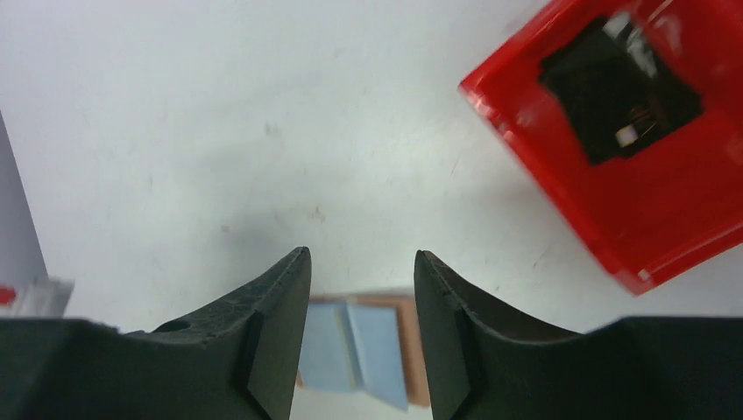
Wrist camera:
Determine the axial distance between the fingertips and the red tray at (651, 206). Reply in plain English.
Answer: Measured along the approach axis, the fingertips are short of the red tray at (651, 206) by 3.5 inches.
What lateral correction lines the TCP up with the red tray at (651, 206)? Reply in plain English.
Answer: The left/right gap between the gripper fingers and the red tray at (651, 206) measures 7.9 inches right.
